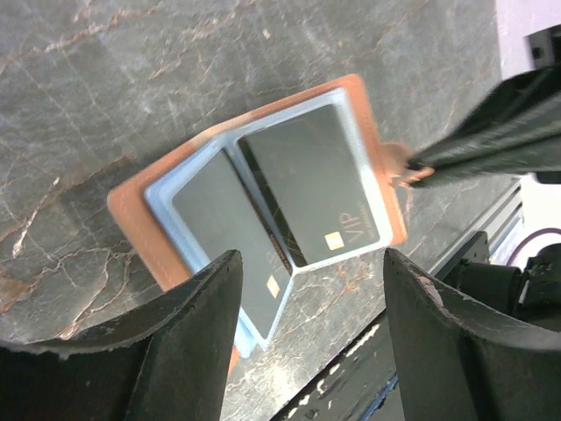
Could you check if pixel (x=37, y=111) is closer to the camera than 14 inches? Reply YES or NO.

YES

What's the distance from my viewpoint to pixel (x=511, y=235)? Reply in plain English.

Close to 22.3 inches.

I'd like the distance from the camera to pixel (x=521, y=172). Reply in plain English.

Depth: 6.0 inches.

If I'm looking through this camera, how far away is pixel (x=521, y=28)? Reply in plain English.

20.9 inches or so.

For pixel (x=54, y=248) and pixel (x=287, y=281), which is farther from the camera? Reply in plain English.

Pixel (x=287, y=281), I'd say.

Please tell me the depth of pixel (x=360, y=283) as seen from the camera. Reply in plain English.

I'd estimate 11.7 inches.

